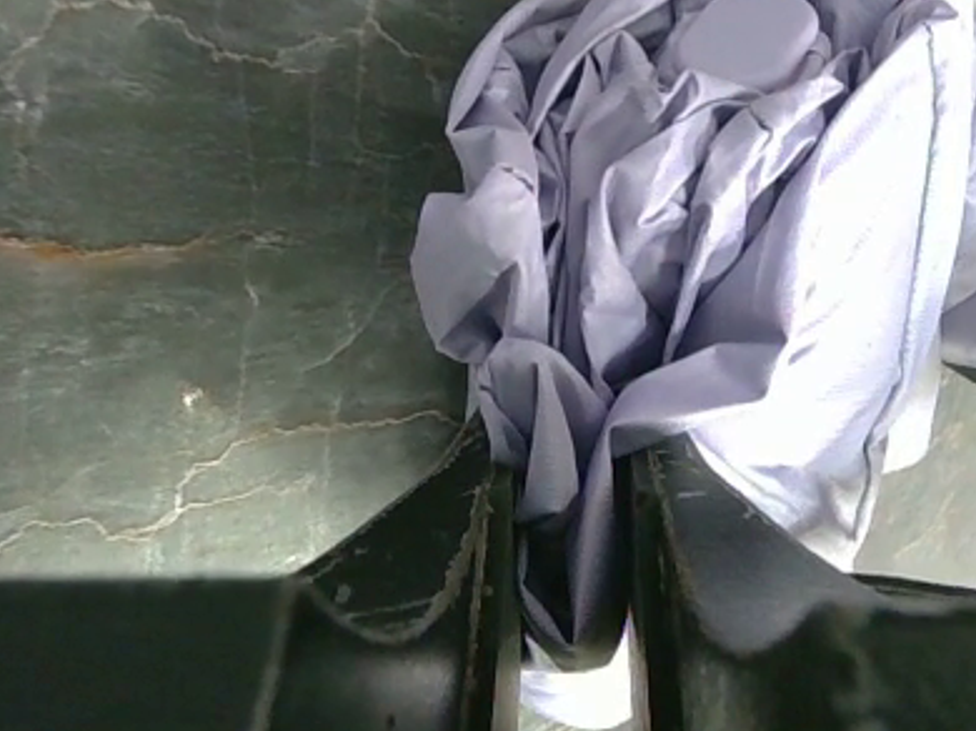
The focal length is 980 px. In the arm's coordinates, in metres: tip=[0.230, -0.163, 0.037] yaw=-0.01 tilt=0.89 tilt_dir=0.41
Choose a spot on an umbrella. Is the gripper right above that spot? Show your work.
Umbrella: pixel (777, 184)
Going straight down, the gripper lands at: (436, 336)
Error right in the picture ≈ 0.016 m
Error up in the picture ≈ 0.040 m
Picture right, in the arm's axes = (cos(yaw), sin(yaw)) = (cos(-0.01), sin(-0.01)) = (1.000, -0.010)
Picture up, in the arm's axes = (-sin(yaw), cos(yaw)) = (0.010, 1.000)
Move = error right · picture right + error up · picture up = 0.016 · (1.000, -0.010) + 0.040 · (0.010, 1.000) = (0.016, 0.040) m
New position = tip + move = (0.230, -0.163) + (0.016, 0.040) = (0.246, -0.123) m
Length of the move = √(0.016² + 0.040²) = 0.043 m
Lined up (within 0.02 m)? 0.043 ≥ 0.02, so no
